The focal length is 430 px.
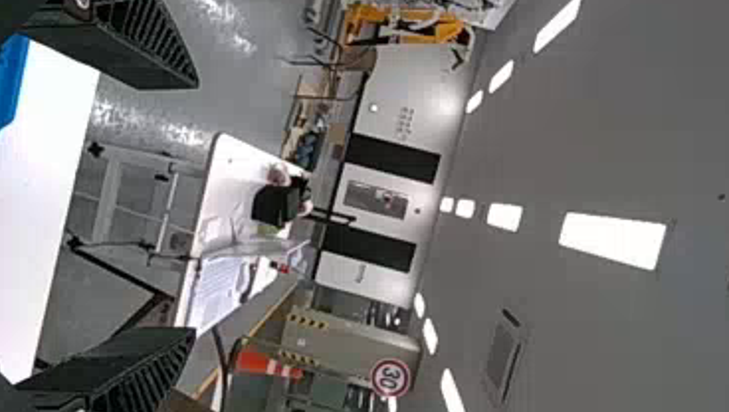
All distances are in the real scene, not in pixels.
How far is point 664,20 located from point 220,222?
10.739ft

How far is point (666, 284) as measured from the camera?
228.4 centimetres

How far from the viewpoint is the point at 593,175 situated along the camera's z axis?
10.973ft

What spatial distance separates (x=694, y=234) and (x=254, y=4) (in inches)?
119.89

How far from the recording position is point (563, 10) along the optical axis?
4916mm

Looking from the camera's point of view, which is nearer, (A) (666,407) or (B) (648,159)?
(A) (666,407)

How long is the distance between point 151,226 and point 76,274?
46.6cm

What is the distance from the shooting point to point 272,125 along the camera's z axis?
155.87 inches

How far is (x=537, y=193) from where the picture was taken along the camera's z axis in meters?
4.320

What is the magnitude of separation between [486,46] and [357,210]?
4409mm

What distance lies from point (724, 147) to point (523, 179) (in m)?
2.698

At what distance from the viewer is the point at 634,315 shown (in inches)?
97.17

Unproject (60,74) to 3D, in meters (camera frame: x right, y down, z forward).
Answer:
(-0.327, -0.142, 0.448)

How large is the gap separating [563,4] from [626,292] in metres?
3.796

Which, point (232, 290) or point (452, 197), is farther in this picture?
point (452, 197)

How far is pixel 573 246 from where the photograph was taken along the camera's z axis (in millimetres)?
3347

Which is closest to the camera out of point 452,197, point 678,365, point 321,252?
point 678,365

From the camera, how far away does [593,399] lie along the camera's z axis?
8.671 feet

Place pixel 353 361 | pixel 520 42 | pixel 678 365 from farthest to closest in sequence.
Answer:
pixel 353 361, pixel 520 42, pixel 678 365

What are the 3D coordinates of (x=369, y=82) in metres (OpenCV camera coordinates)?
(0.099, -2.729, 9.461)

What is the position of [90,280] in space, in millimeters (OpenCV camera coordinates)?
(-1222, 332, 1863)

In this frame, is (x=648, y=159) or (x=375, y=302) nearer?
(x=648, y=159)

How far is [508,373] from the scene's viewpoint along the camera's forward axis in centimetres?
389.8
